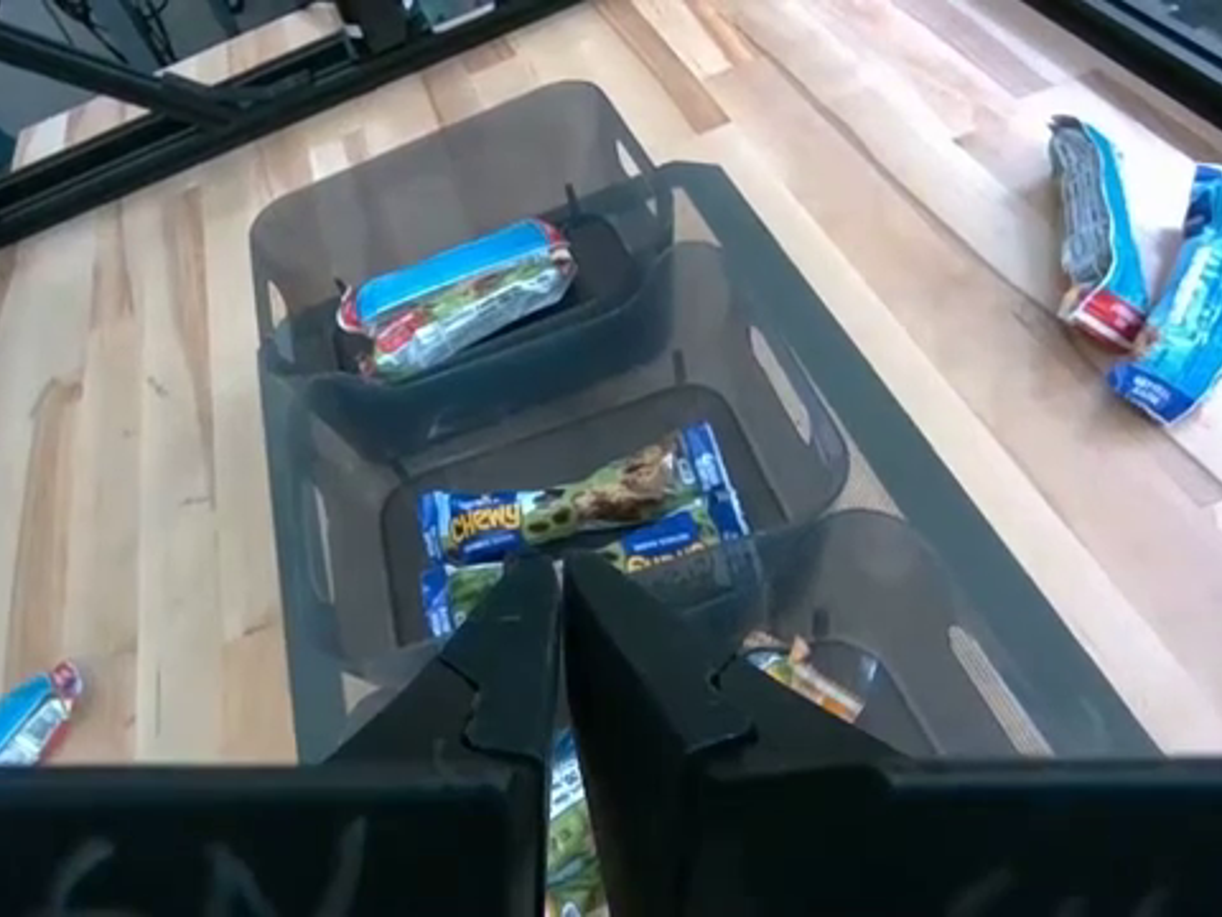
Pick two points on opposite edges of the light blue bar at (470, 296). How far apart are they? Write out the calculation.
Physical size ≈ 11.8 cm
Endpoints: (364, 337), (570, 258)
Size in the image = √((570 − 364)² + (337 − 258)²) = 221 px
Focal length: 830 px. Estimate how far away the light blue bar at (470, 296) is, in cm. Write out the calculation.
Distance from the camera = focal length × physical size ÷ size in the image = 830 × 11.8 ÷ 221 = 44.3 cm
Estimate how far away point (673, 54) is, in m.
0.559
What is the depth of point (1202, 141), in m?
0.397
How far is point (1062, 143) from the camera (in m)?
0.395
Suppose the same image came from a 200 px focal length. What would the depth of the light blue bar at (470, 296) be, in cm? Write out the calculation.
Distance from the camera = focal length × physical size ÷ size in the image = 200 × 11.8 ÷ 221 = 10.7 cm
